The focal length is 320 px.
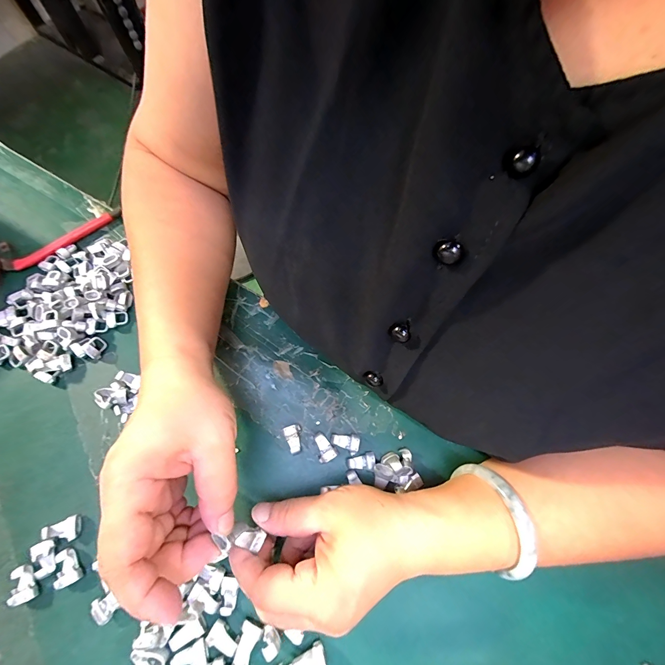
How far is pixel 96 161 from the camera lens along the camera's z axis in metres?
1.259

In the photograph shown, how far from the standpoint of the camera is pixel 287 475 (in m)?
0.256

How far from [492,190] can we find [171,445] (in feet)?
0.624

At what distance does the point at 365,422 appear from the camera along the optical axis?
0.271m

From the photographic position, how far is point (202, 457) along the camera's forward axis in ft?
0.578

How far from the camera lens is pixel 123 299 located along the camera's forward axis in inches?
11.41

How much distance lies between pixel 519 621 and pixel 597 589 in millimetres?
65

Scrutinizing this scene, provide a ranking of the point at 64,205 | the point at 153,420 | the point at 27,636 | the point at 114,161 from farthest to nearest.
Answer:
the point at 114,161 > the point at 64,205 > the point at 27,636 > the point at 153,420

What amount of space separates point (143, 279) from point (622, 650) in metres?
0.436

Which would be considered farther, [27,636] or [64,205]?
[64,205]

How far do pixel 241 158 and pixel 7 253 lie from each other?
0.283 metres

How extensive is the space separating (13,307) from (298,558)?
0.319 m

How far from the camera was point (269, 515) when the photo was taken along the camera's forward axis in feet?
0.671

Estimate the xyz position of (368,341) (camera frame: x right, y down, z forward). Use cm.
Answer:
(2.0, 0.5, 18.0)

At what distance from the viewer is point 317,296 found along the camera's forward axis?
18.1 centimetres

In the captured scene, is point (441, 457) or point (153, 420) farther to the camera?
point (441, 457)

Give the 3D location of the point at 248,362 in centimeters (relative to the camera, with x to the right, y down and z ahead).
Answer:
(-7.4, 2.6, 28.1)

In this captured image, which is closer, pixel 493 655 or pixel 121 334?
pixel 493 655

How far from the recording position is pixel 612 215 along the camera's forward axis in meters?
0.111

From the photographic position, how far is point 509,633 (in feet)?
0.757

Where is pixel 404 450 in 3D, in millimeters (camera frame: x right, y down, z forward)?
(60, 97, 263)

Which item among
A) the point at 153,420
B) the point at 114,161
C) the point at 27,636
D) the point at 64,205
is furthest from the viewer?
the point at 114,161

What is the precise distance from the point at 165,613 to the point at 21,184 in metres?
0.415
